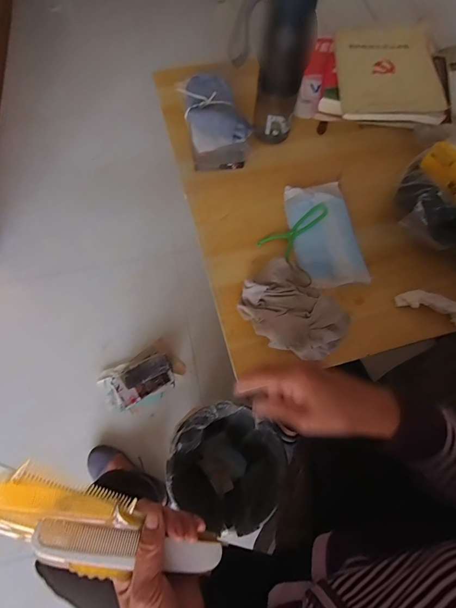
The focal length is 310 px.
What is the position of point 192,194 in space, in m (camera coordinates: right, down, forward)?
(-0.062, -0.190, 0.545)

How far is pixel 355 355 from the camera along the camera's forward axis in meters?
0.449

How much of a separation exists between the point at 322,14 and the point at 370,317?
1.494 metres

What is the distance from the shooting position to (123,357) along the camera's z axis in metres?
0.978

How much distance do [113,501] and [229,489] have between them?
1.663ft

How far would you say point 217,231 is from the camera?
0.531 m

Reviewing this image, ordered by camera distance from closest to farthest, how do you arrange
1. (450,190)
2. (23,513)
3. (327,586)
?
1. (23,513)
2. (327,586)
3. (450,190)

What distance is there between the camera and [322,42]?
27.85 inches

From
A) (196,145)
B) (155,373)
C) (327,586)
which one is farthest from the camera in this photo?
(155,373)

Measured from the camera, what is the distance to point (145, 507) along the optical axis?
0.294 m

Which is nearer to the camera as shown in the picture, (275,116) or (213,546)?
(213,546)

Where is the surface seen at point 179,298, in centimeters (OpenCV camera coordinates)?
(-16.1, -1.9, 103.4)

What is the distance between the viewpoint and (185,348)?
0.993 meters

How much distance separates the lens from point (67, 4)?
68.92 inches

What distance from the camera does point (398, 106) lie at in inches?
23.19

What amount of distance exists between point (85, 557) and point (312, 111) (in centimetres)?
77.5

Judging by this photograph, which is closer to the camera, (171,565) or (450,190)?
(171,565)

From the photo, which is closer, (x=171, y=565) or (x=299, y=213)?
(x=171, y=565)

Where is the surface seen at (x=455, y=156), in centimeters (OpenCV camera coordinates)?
(33.7, -21.8, 46.5)

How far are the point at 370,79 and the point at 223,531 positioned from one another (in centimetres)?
92.9

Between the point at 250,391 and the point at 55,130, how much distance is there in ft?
5.531

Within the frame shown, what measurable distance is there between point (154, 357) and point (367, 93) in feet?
2.723

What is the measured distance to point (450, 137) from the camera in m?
0.576
